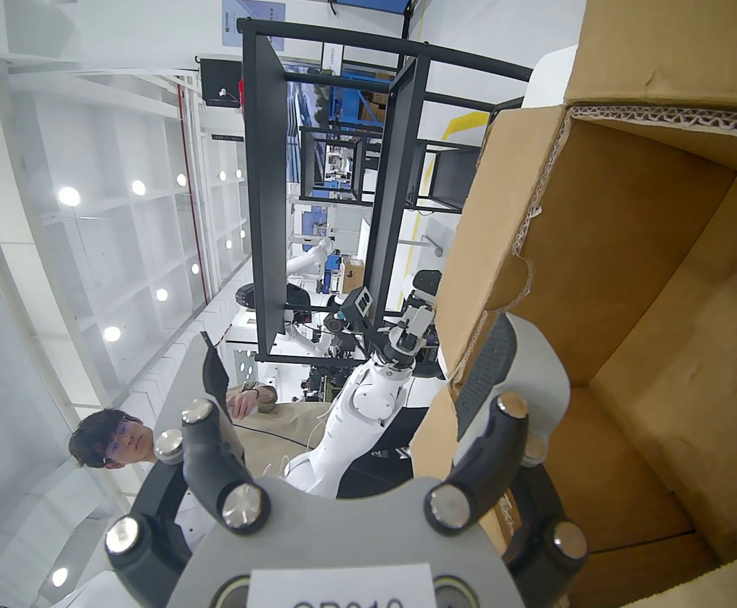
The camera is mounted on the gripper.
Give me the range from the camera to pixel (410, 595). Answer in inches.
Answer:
2.1
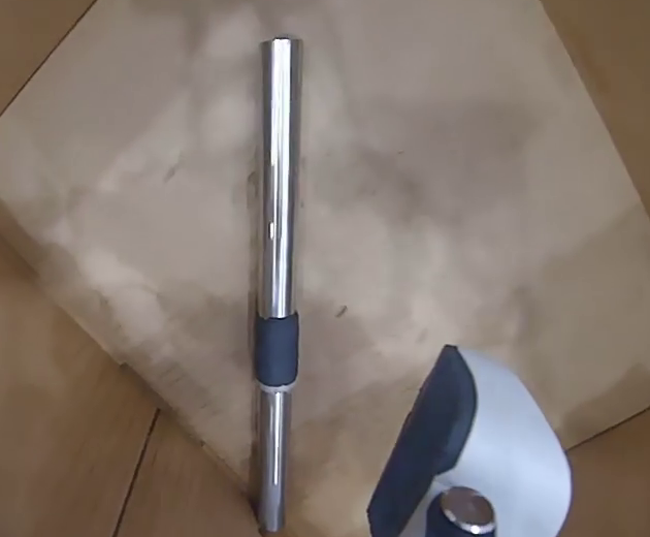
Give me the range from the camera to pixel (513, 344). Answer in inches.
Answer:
10.1
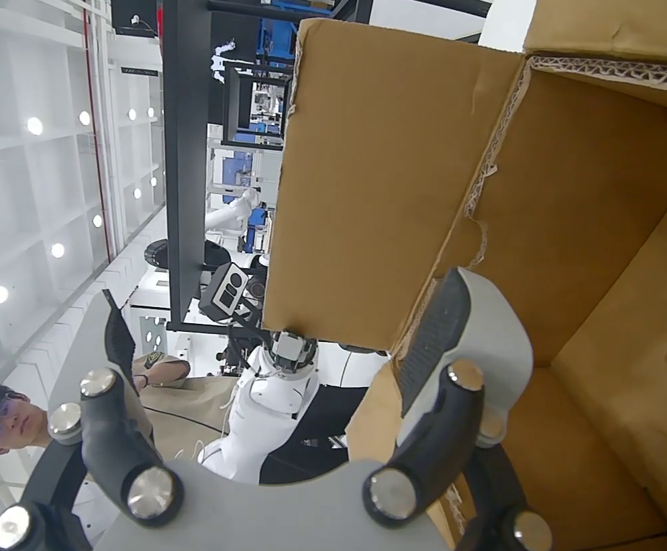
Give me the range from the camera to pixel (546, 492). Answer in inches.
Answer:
8.7
